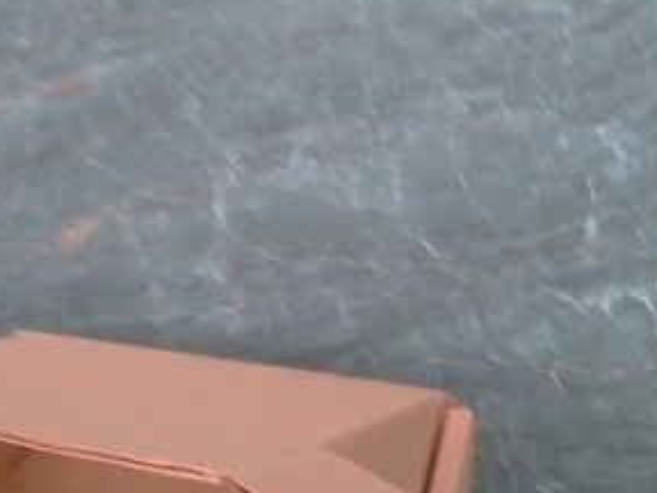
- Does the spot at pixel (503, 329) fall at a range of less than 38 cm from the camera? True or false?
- true
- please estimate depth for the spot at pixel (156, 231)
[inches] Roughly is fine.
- 14 in
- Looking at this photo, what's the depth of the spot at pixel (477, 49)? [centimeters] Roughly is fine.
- 38 cm
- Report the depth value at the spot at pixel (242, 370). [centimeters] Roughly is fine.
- 27 cm
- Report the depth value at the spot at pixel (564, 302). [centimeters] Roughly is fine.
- 30 cm
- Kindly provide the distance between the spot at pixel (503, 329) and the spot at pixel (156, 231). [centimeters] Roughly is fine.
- 14 cm
